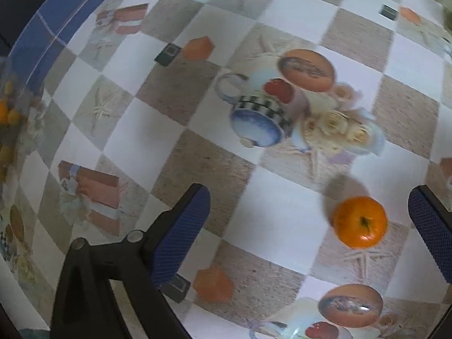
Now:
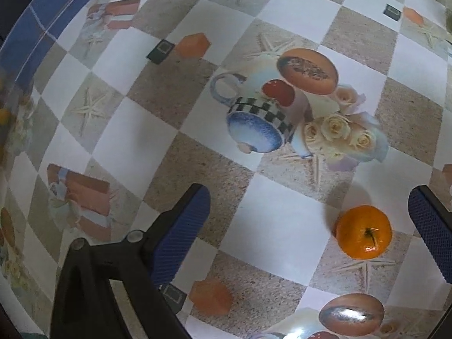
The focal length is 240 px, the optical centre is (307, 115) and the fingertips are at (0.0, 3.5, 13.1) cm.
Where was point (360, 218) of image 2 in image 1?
[356, 208]
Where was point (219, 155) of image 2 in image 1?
[222, 149]
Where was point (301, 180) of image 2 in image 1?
[300, 173]
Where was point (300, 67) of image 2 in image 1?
[299, 66]
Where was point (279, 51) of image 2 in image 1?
[279, 51]
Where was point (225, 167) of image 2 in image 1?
[229, 161]
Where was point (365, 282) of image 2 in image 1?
[363, 273]
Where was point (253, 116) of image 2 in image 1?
[255, 113]
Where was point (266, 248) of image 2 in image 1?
[266, 238]
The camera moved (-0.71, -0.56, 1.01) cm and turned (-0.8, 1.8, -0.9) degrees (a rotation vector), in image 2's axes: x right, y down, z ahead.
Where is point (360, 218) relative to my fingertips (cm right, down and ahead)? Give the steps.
Match in image 1: (356, 208)
Lens distortion: too large to triangulate
Depth ≈ 13.5 cm
Right of the camera ≈ 3.2 cm
Down from the camera ≈ 6.4 cm
From the fingertips = (right, down, depth) - fingertips = (3.2, 6.4, 13.5) - (0.0, 3.5, 13.1) = (3.2, 2.9, 0.4) cm
If I closed now, would that point be between the fingertips? no
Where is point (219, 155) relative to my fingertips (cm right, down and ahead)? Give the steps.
Match in image 1: (222, 149)
Lens distortion: small
With the camera's turn undone = (222, 149) rotated by (0.8, -1.8, 0.9) degrees = (213, 145)
Parallax in y = 145 - 155 = -10 px
Pixels from centre = 145 - 115 = 30 px
Depth = (focal length * move down - pixels from centre * move ahead) / parallax = (240 * (-0.56) - 30 * 1.01) / (-10) = (-134.4 - 30.3) / (-10) = -164.7 / (-10) = 16.5 cm
Right of the camera ≈ -6.4 cm
Down from the camera ≈ 2.9 cm
From the fingertips = (right, down, depth) - fingertips = (-6.4, 2.9, 16.5) - (0.0, 3.5, 13.1) = (-6.4, -0.6, 3.4) cm
If I closed now, would that point be between the fingertips? no
